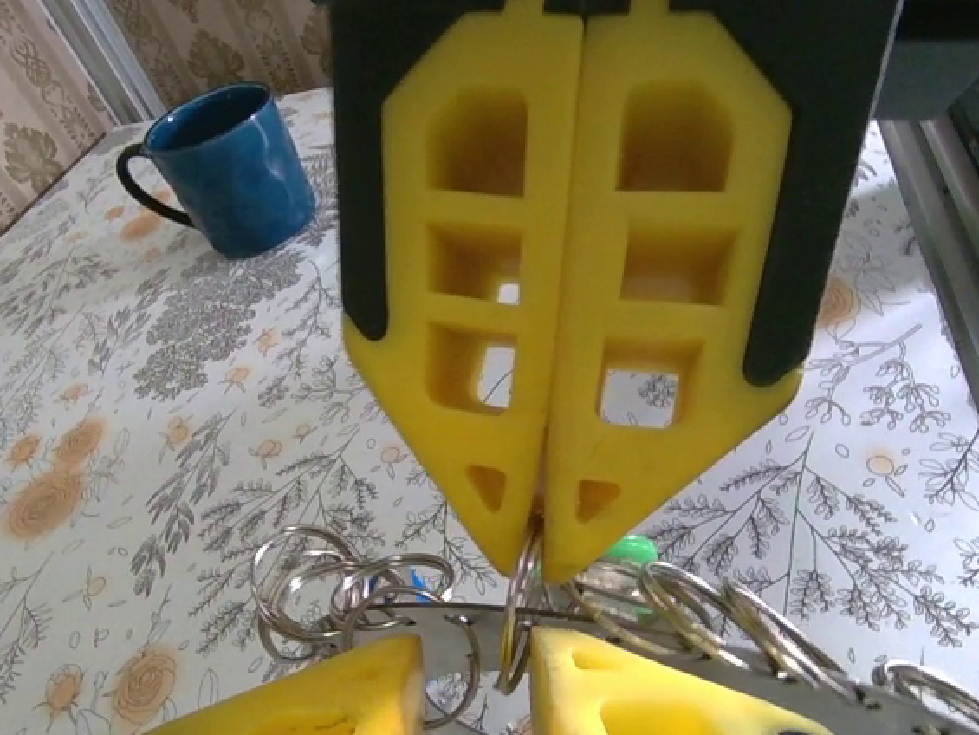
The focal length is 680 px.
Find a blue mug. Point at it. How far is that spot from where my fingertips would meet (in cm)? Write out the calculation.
Where the fingertips would meet: at (476, 664), depth: about 9.4 cm
Blue mug: at (224, 151), depth: about 40.8 cm
Ahead = object depth - fingertip depth = 40.8 - 9.4 = 31.4 cm
Right of the fingertips: about -14.7 cm
Down from the fingertips: about -19.6 cm
Total distance = sqrt(ahead^2 + right^2 + down^2) = sqrt(31.4^2 + (-14.7)^2 + (-19.6)^2) = 39.8 cm
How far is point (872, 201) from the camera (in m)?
0.348
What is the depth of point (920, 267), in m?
0.310
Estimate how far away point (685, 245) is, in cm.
7.0
